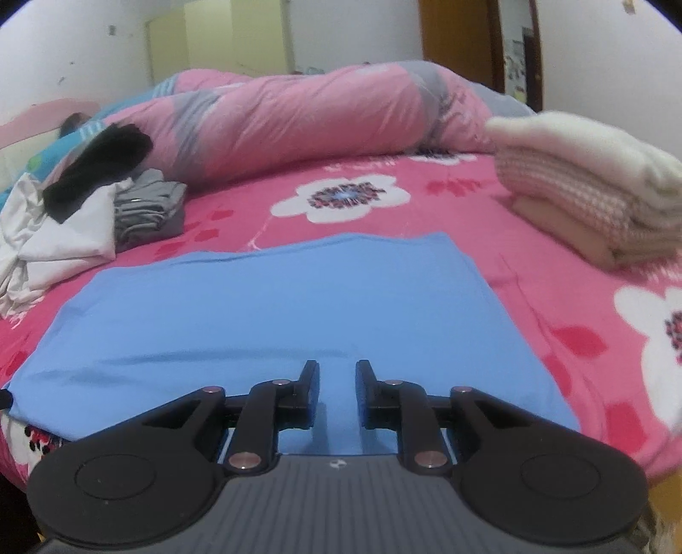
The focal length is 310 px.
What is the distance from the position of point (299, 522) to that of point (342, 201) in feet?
1.744

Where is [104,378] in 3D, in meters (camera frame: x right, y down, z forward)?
(-0.195, 0.072, 0.208)

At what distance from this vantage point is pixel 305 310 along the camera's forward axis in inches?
10.42

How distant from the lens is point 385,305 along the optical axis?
256 mm

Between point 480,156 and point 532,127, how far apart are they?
0.507 m

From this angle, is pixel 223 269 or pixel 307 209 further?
pixel 307 209

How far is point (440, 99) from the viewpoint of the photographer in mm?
732

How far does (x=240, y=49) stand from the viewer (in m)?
1.651

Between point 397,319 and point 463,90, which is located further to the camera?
point 463,90

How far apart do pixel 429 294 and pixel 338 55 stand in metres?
2.533

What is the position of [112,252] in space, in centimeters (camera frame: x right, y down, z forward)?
(-38.9, -6.9, 45.0)

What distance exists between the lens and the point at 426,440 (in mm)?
63

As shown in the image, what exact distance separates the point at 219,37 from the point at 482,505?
2.494 metres

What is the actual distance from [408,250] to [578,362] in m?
0.200

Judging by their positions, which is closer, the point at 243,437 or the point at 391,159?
the point at 243,437

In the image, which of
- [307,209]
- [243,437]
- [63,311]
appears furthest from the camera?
[307,209]

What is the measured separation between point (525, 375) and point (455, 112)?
848 mm

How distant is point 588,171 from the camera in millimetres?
278

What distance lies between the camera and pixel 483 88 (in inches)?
33.11

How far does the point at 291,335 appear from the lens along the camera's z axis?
0.241 metres

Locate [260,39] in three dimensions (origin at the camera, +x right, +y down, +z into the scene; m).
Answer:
(-0.527, -1.734, 1.634)

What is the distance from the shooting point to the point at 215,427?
0.238 ft

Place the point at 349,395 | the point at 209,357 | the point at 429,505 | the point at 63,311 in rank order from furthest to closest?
the point at 63,311
the point at 209,357
the point at 349,395
the point at 429,505
